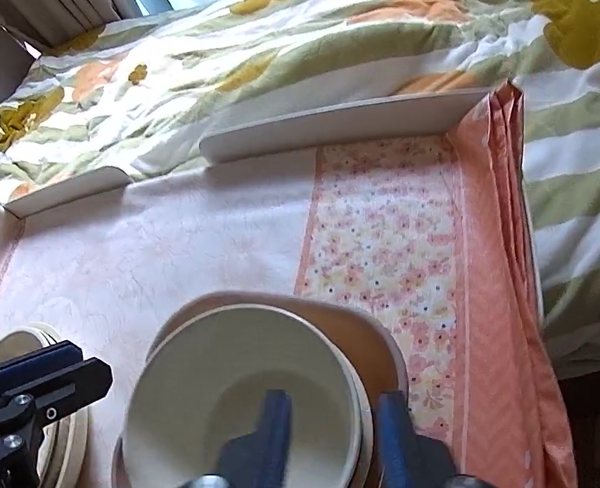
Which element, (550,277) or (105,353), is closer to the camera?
(105,353)

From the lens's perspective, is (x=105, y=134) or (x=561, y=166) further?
(x=105, y=134)

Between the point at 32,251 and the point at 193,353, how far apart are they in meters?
0.412

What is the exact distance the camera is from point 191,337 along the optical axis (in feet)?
0.643

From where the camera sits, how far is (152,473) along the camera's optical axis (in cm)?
17.0

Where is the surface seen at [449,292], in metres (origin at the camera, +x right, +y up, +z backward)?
(0.092, -0.029, -0.253)

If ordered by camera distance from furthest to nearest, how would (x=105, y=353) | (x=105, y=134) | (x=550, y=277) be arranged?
(x=105, y=134) > (x=550, y=277) > (x=105, y=353)

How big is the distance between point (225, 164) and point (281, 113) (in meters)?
0.329

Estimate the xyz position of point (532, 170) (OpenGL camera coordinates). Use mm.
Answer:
(291, 101, -485)

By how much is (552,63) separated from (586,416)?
0.618 metres

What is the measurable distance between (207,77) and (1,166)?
0.693m

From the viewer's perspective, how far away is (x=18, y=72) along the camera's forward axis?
1.369 meters

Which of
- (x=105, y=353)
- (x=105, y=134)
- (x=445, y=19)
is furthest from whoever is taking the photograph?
(x=105, y=134)

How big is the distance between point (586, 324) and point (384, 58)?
0.505 m

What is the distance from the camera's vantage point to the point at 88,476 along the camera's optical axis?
10.63 inches

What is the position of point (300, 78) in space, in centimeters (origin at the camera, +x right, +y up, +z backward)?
(-0.2, 27.2, -67.4)

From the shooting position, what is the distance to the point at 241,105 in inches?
27.49

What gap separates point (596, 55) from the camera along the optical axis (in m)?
0.500

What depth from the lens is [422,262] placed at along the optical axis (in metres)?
0.272

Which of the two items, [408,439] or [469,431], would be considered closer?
[408,439]

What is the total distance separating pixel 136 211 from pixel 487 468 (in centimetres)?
38.4

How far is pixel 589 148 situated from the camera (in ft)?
1.515

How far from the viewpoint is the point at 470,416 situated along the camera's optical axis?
0.207 metres
